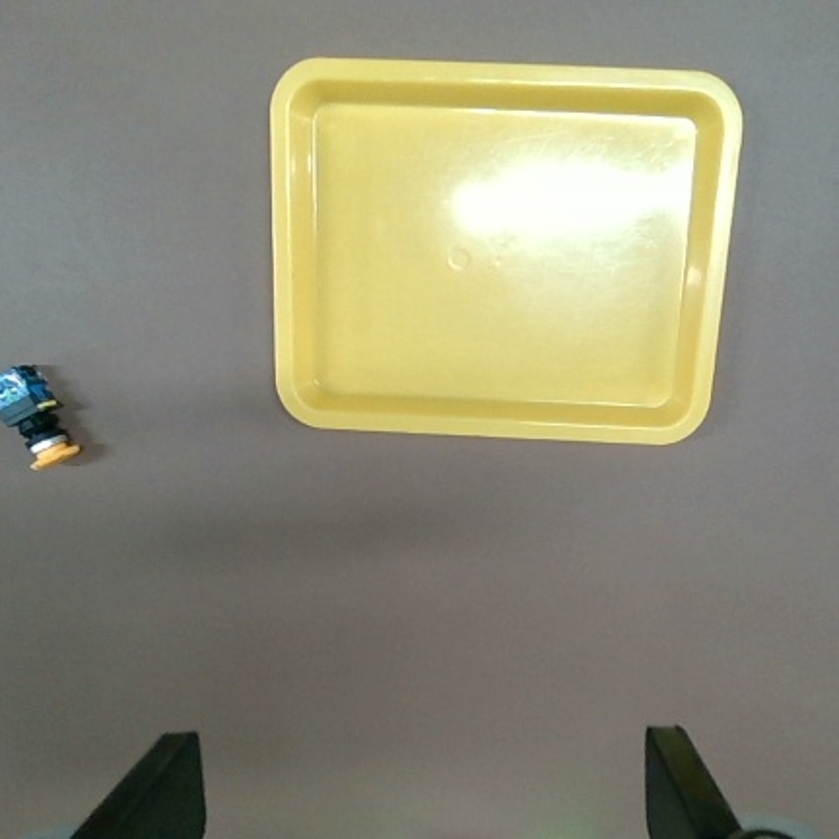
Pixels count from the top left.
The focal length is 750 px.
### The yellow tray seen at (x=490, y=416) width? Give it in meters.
~0.331m.

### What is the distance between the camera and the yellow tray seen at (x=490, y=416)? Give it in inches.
~22.9in.

